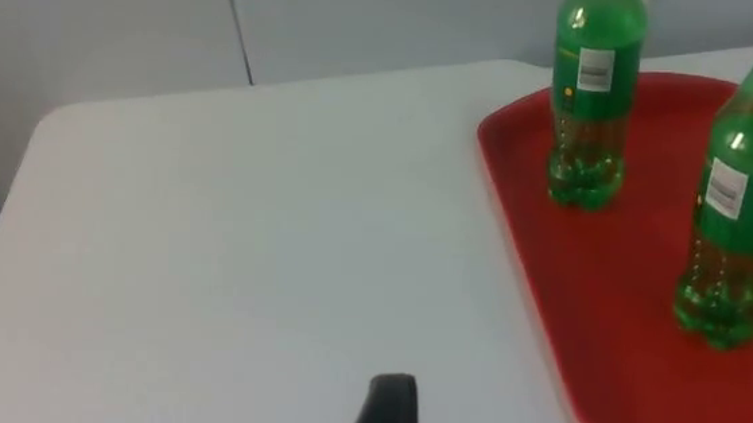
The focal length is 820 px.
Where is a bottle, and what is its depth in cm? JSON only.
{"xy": [601, 16], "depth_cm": 55.9}
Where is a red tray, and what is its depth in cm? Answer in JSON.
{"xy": [645, 383], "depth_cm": 53.5}
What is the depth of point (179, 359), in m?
0.582
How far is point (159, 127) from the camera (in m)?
0.806
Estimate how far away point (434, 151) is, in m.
0.742
